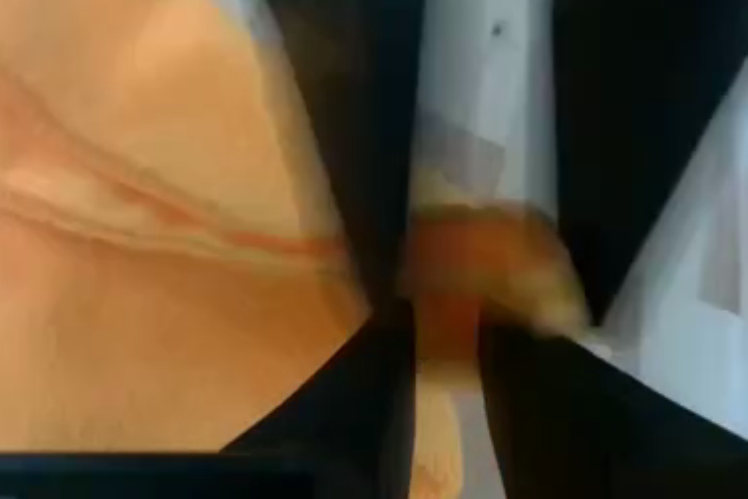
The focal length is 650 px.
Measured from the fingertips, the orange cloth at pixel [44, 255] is 3.8 inches away.
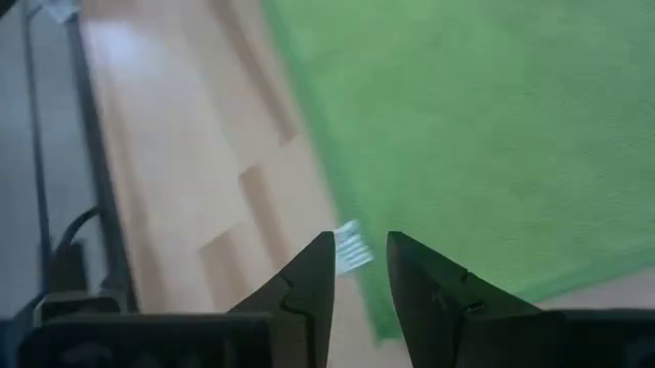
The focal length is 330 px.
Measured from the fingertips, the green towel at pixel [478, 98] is 3.7 inches away.
